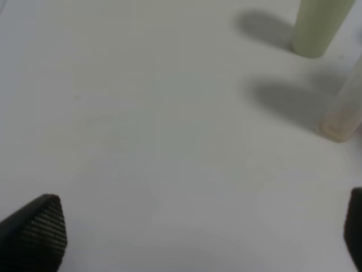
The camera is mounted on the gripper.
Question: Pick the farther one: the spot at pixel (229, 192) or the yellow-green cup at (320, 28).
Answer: yellow-green cup at (320, 28)

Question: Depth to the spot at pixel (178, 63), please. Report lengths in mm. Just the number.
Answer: 460

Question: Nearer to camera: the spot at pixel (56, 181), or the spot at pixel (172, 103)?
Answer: spot at pixel (56, 181)

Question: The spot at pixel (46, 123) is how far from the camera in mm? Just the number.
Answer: 385

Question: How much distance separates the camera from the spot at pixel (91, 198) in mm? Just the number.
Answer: 326

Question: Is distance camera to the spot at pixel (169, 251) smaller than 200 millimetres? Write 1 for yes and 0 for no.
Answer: 0

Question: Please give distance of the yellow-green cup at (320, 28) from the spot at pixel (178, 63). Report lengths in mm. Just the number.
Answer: 181

